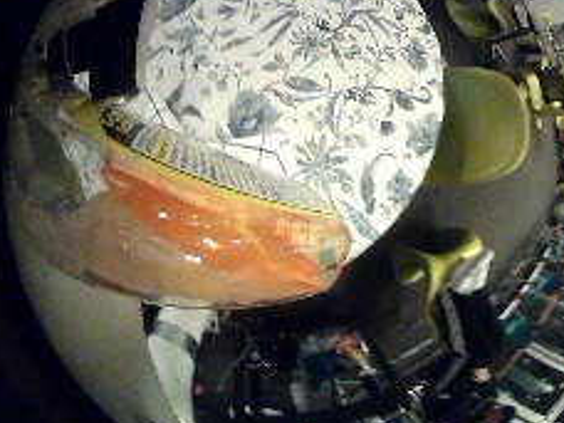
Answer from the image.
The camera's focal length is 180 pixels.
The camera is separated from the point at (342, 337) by 119.5 cm.
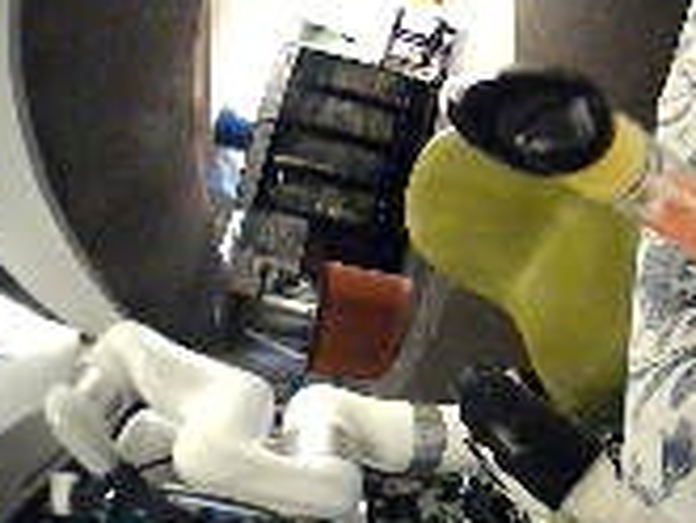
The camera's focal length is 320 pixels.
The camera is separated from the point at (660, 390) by 16.4 cm.
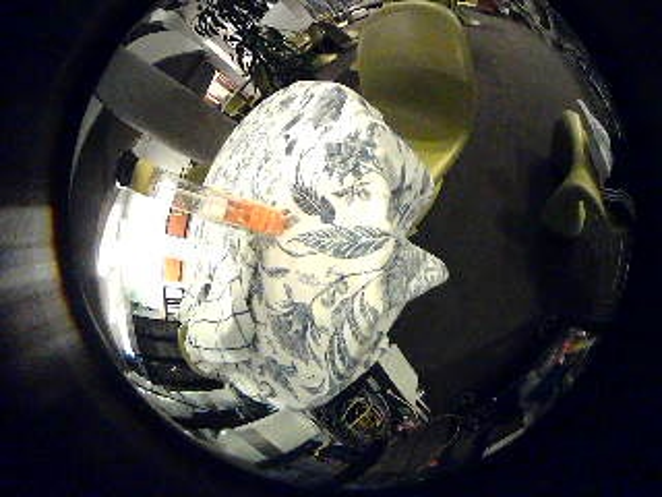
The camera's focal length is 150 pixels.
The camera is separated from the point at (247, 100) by 245.4 cm.
